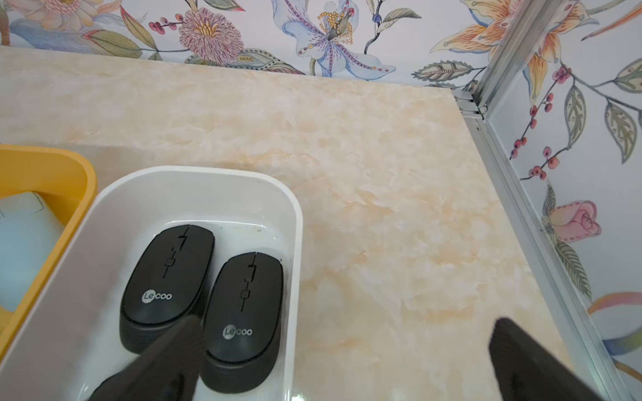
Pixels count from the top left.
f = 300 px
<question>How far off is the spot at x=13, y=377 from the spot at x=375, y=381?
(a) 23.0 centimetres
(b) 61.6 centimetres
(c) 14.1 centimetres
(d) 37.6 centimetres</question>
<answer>a</answer>
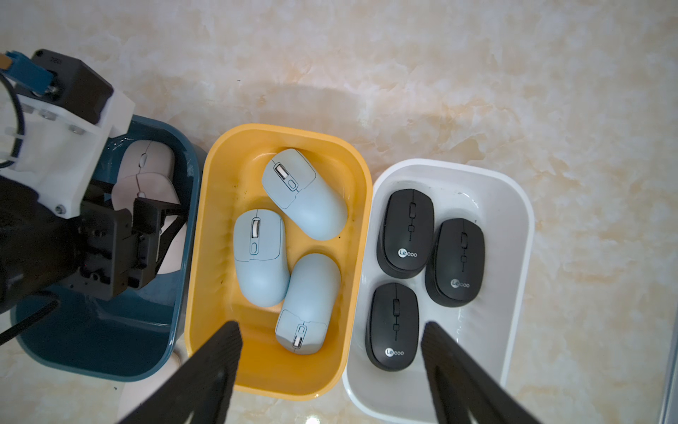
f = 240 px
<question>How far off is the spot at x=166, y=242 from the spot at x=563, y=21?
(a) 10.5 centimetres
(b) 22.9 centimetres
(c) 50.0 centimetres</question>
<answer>c</answer>
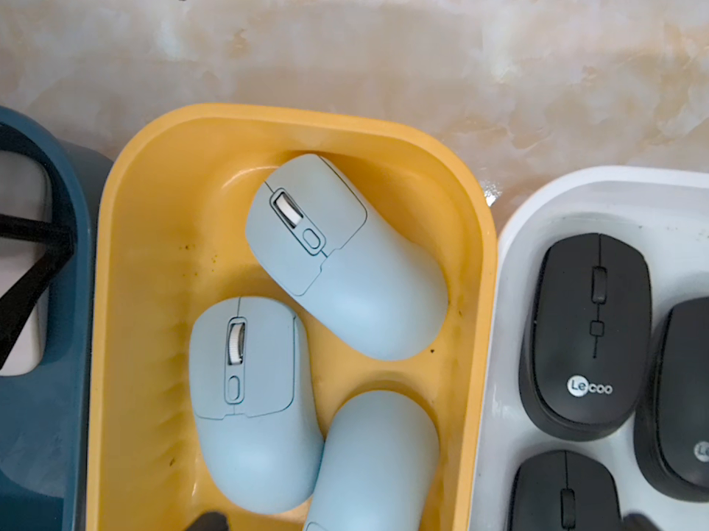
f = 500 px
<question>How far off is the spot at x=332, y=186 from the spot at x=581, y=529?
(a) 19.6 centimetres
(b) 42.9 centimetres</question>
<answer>a</answer>
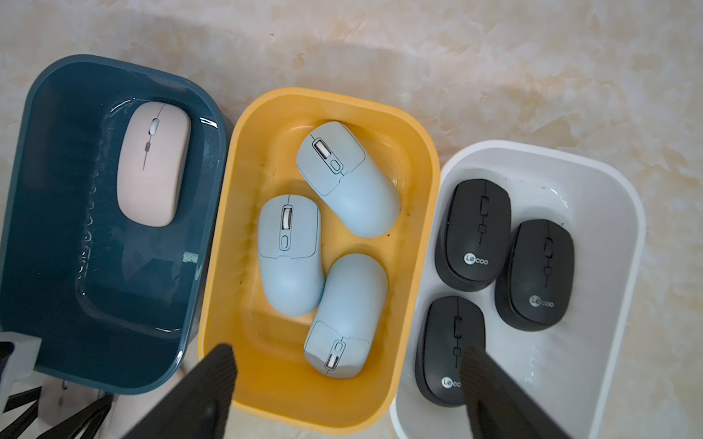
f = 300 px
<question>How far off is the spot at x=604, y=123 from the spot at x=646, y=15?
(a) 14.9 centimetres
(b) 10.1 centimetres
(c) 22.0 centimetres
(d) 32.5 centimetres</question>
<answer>b</answer>
